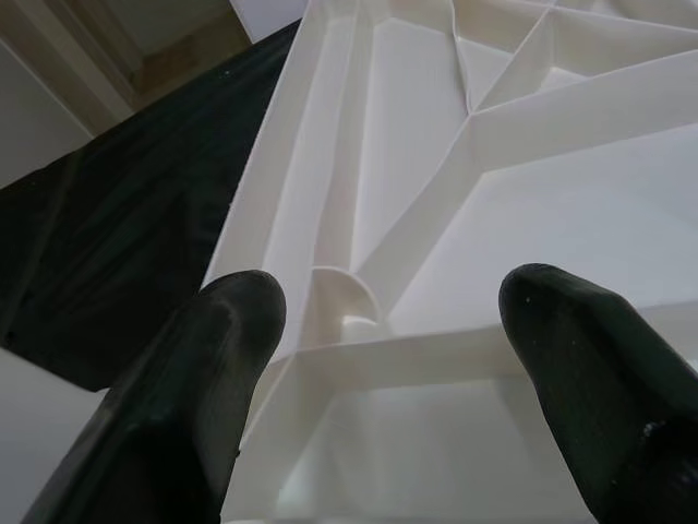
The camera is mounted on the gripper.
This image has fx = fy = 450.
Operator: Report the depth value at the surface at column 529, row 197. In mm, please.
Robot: 157
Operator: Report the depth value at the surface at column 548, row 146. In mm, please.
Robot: 169
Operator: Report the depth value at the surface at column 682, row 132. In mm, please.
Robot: 157
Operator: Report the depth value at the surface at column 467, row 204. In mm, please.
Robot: 167
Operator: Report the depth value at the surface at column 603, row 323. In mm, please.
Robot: 68
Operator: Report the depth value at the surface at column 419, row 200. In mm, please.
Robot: 171
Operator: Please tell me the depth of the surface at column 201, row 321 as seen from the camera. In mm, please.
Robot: 70
